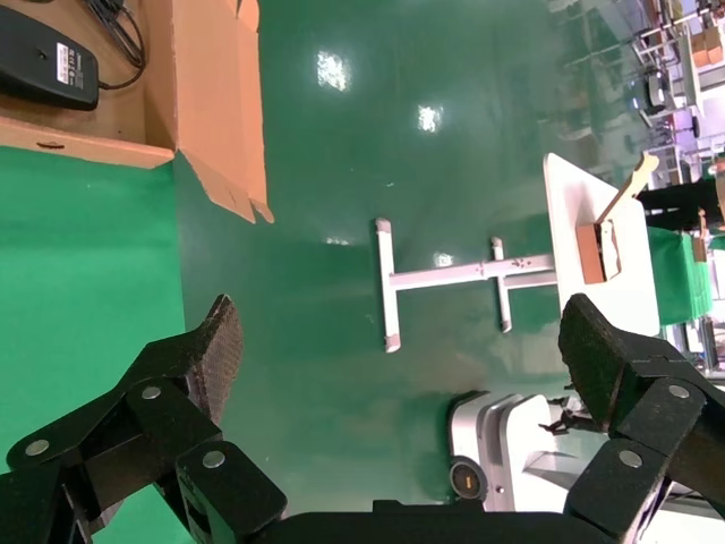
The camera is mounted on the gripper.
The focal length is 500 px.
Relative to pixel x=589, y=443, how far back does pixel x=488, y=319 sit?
Looks like 1.2 feet.
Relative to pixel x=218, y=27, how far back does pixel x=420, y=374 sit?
Looks like 4.7 feet.
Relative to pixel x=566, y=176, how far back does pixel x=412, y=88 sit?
Looks like 2.5 feet.
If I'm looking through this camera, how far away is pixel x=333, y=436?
5.1 feet from the camera.
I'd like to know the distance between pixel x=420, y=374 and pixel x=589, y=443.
Approximately 2.6 feet.
